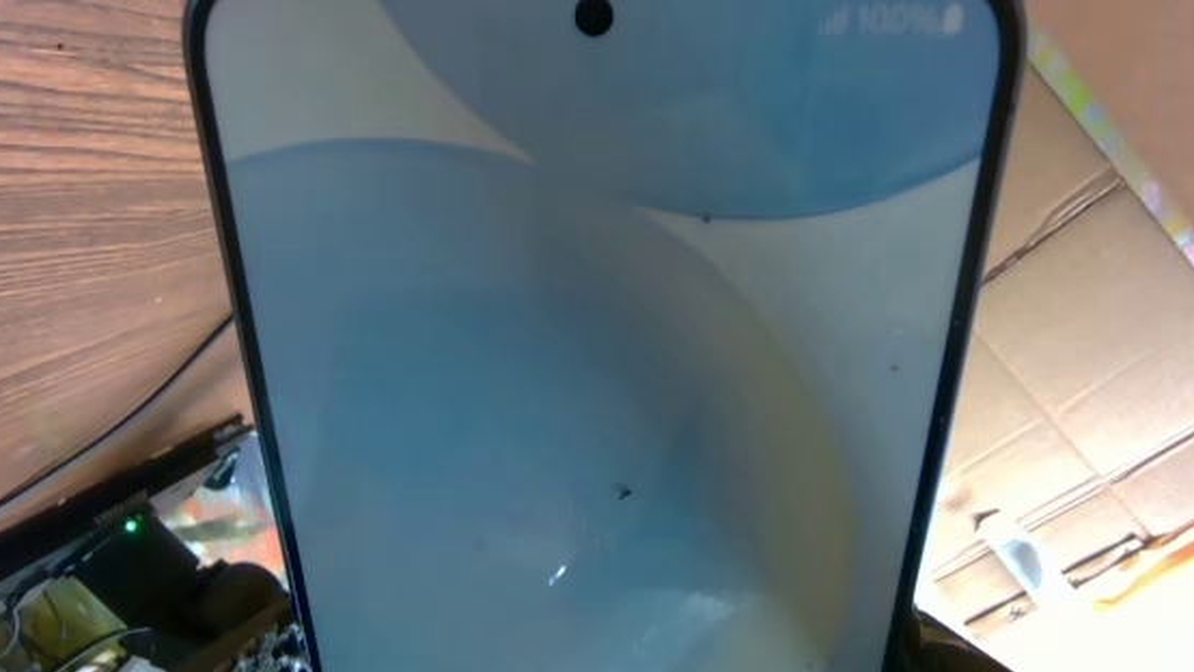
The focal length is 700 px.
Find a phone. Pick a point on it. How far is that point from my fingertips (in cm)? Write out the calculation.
Where the fingertips would meet: pixel (605, 636), depth ≈ 9.5 cm
Phone: pixel (602, 216), depth ≈ 7.0 cm
Ahead = object depth - fingertip depth = 7.0 - 9.5 = -2.5 cm
Right of the fingertips ≈ 0.0 cm
Down from the fingertips ≈ -5.1 cm
Distance = √(ahead² + right² + down²) = √((-2.5)² + 0.0² + (-5.1)²) = 5.7 cm
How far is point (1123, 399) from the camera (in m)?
0.86
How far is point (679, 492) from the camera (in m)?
0.08
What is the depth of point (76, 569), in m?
0.48
